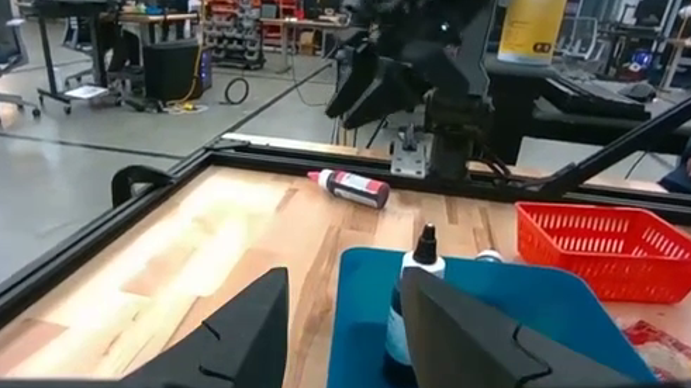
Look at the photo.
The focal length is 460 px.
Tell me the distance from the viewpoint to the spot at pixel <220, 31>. 5.10 meters
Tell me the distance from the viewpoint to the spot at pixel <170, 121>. 3.80 meters
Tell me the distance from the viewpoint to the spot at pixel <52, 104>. 3.99 meters
